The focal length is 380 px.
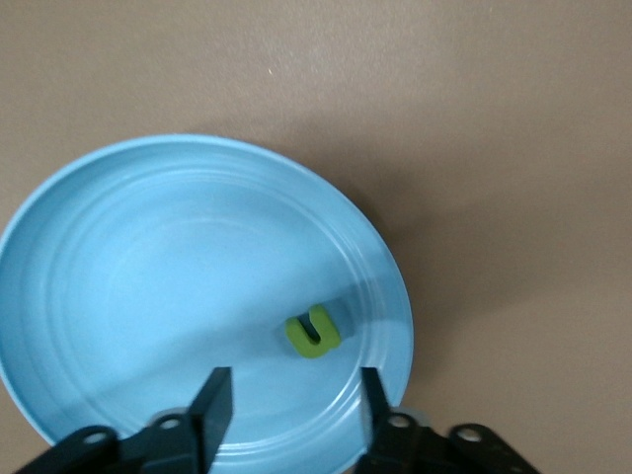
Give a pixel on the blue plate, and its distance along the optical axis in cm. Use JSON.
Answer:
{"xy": [148, 268], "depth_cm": 19.0}

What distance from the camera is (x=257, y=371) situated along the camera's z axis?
8.07 inches

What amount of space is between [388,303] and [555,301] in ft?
0.30

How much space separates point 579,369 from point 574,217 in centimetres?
8.8

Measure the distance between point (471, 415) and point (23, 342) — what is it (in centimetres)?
24.1

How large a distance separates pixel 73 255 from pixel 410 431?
0.566ft

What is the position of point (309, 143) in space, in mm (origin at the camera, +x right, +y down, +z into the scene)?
(-4, -45, 176)

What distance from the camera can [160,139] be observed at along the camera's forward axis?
153mm

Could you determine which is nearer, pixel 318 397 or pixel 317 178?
pixel 317 178

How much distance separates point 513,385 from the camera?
0.697ft

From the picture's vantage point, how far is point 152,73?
168 millimetres

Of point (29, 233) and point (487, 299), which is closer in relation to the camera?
point (29, 233)

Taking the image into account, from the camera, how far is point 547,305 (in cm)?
19.8

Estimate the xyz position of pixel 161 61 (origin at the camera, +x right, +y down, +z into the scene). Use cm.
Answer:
(-6.9, -7.9, 16.7)

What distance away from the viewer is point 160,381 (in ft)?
0.68

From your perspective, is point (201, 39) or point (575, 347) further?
point (575, 347)

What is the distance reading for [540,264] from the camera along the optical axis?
0.19 metres

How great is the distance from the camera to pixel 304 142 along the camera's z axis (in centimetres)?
17.6
